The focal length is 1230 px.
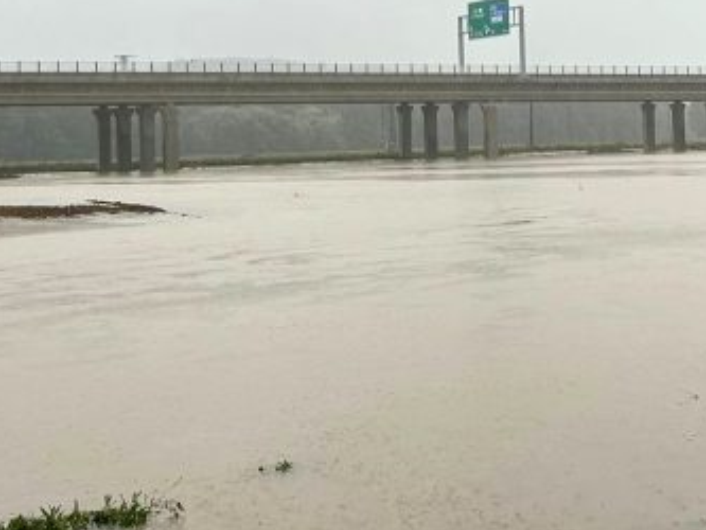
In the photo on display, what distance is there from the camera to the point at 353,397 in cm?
1237

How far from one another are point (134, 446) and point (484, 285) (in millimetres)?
11273

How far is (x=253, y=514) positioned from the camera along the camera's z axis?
8.60m

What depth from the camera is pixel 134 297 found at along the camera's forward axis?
21642 mm

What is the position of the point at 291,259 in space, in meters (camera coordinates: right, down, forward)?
(-1.30, -0.13, 27.49)

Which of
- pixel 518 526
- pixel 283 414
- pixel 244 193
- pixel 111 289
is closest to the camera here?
pixel 518 526

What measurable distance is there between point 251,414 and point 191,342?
4.69m

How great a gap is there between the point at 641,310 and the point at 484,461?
8265mm

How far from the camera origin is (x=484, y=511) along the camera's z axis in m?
8.34

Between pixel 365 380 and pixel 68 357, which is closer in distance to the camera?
pixel 365 380

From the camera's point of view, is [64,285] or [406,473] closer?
[406,473]

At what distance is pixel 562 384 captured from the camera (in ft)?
40.7

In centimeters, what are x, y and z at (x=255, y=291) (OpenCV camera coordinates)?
(-165, 45, 2184)

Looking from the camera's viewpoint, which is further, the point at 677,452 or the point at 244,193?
the point at 244,193

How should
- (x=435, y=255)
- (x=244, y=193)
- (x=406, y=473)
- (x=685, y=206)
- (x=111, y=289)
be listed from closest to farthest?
1. (x=406, y=473)
2. (x=111, y=289)
3. (x=435, y=255)
4. (x=685, y=206)
5. (x=244, y=193)

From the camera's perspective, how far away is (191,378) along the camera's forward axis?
1381cm

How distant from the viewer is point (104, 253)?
31.1 metres

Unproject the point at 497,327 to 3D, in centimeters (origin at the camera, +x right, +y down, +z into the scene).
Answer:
(194, 83, 1638)

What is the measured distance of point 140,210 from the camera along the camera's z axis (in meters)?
49.7

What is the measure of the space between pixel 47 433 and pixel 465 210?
32.8 m

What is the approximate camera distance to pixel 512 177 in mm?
76146

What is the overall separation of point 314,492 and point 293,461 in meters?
0.95

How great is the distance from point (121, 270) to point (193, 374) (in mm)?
12945
